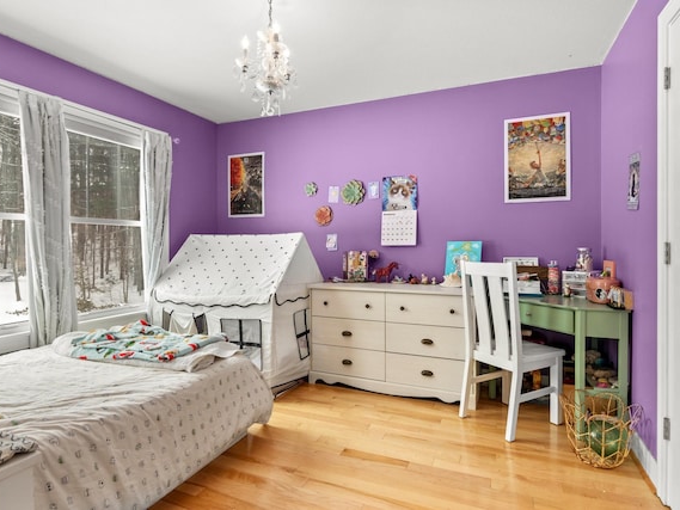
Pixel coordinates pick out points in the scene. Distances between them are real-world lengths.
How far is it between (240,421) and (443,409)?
1.39 m

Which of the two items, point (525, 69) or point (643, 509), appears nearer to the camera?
point (643, 509)

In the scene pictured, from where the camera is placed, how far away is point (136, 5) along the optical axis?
220cm

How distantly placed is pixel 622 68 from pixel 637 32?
0.30m

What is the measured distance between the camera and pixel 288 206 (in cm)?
399

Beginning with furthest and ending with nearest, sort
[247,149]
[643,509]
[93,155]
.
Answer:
[247,149] > [93,155] > [643,509]

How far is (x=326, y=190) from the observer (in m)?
3.83

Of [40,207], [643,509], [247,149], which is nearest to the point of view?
[643,509]

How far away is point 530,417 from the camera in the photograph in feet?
8.52

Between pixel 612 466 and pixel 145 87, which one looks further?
pixel 145 87

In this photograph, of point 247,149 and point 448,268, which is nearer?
point 448,268

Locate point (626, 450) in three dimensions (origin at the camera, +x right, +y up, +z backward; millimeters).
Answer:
(1417, -968, -1975)

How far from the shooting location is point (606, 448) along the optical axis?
2.00 metres

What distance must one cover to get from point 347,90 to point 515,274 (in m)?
2.08

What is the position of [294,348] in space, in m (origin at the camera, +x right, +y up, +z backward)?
(-0.35, -0.73, -3.16)

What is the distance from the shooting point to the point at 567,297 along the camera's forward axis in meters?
2.66

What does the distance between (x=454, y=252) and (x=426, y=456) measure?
1.67m

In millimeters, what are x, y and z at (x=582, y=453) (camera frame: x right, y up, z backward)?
(1244, -1016, -2051)

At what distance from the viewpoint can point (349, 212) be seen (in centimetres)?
373

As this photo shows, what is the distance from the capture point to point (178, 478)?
1.75m

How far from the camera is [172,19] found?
2.33m

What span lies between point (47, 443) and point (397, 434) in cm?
173

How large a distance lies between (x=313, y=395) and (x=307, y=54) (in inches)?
96.0
